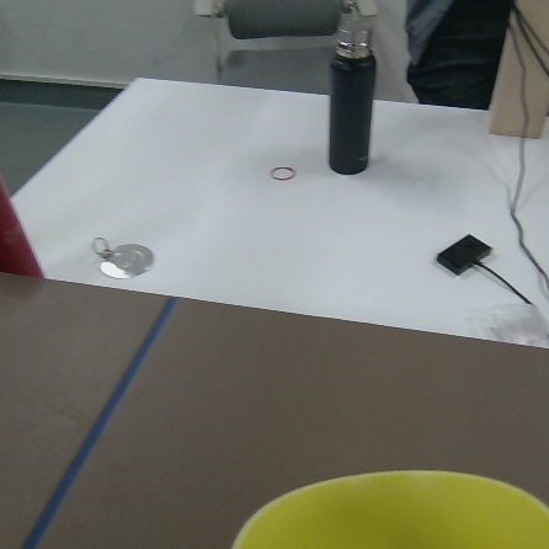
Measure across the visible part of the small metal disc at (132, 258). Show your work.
Actual size ≈ 6.1 cm
Edges: (100, 267), (152, 254)
Apparent size = √((152 - 100)² + (267 - 254)²) = 54 px
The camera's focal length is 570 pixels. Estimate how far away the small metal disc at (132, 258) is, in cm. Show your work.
Distance = focal length × actual size / apparent size = 570 × 6.1 / 54 = 64.4 cm
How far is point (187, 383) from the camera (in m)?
0.533
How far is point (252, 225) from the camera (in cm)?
74.5
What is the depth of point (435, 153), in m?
0.869
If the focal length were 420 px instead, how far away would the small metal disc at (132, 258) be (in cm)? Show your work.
Distance = focal length × actual size / apparent size = 420 × 6.1 / 54 = 47.4 cm
